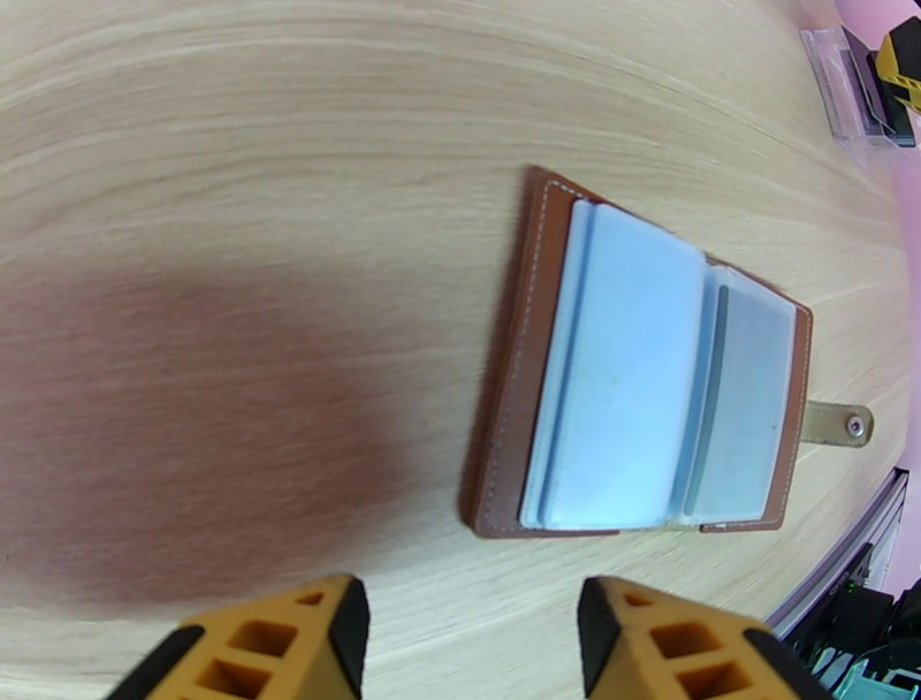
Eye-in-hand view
Question: to point at the holder at (512, 380) how must the gripper move in left right and up down
[centimetres] Tell me briefly.
Answer: 1.0 centimetres right and 2.1 centimetres up should do it.

Question: how far do the fingers have to go forward to get to the holder at (512, 380)
[centimetres] Tell me briefly.
Answer: 5.3 centimetres ahead.

